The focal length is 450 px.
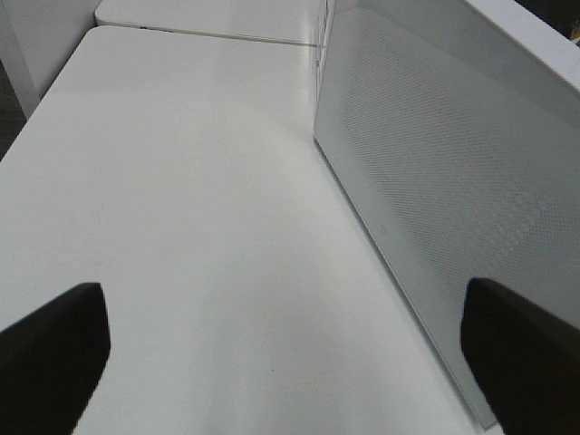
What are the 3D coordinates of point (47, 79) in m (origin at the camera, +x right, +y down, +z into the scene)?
(-0.337, -0.166, 0.632)

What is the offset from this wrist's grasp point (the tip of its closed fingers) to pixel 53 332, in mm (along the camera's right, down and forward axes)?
(-49, -4, -27)

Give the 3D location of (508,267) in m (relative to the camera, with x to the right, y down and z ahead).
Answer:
(0.140, 0.045, 0.287)

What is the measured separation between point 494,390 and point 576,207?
6.52 inches

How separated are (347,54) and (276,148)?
0.16 m

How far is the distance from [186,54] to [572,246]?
0.60 m

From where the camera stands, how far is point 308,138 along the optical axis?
1.885ft

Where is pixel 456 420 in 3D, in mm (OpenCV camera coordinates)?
(131, 174, 353)

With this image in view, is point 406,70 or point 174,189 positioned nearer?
point 406,70

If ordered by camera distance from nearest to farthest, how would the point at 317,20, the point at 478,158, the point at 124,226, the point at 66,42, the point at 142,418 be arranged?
1. the point at 478,158
2. the point at 142,418
3. the point at 124,226
4. the point at 66,42
5. the point at 317,20

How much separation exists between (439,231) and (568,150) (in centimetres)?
13.3

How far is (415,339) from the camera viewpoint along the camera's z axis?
0.40 meters

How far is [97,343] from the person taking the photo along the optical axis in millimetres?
113

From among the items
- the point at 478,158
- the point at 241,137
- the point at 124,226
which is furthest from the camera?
the point at 241,137

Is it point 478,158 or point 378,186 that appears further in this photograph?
point 378,186

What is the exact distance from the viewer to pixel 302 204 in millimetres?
497

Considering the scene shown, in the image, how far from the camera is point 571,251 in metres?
0.24

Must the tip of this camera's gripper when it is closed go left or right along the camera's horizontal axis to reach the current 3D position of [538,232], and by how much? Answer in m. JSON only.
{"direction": "right", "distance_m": 0.144}

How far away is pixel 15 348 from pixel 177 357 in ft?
1.01

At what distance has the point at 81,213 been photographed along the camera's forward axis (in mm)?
468

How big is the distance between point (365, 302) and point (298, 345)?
7.7 cm

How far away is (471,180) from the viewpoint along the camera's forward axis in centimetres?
30.3

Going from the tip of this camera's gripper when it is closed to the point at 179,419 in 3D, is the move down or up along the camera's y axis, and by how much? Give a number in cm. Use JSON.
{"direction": "down", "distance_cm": 13.5}

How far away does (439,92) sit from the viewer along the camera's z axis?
1.043 feet

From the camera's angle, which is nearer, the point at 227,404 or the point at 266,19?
the point at 227,404

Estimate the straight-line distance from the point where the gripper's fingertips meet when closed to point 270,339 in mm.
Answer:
282

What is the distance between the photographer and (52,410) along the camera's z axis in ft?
0.31
